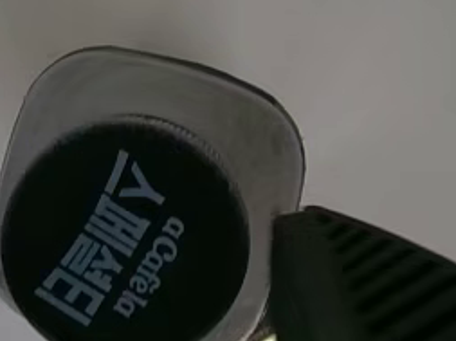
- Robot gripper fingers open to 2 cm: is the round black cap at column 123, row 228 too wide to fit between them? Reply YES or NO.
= YES
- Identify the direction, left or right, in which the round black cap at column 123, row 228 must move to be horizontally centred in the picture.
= right
